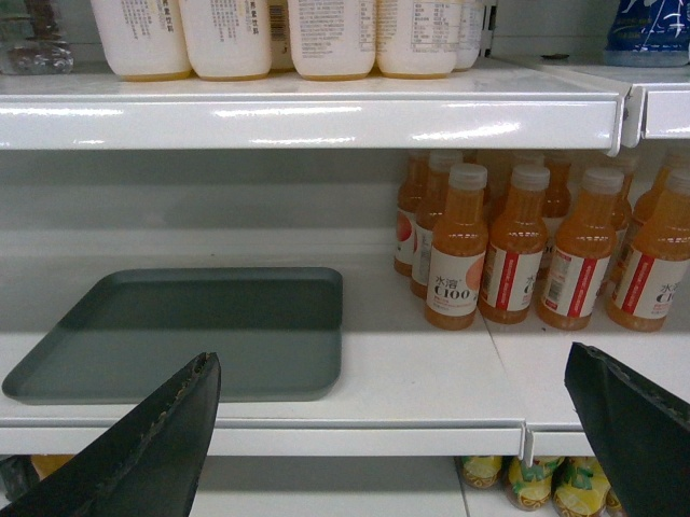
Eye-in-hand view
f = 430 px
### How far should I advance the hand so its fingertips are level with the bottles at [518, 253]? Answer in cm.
36.0

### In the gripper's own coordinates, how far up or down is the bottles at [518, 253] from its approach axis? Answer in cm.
16.4 down

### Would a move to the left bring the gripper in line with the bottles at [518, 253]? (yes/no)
no

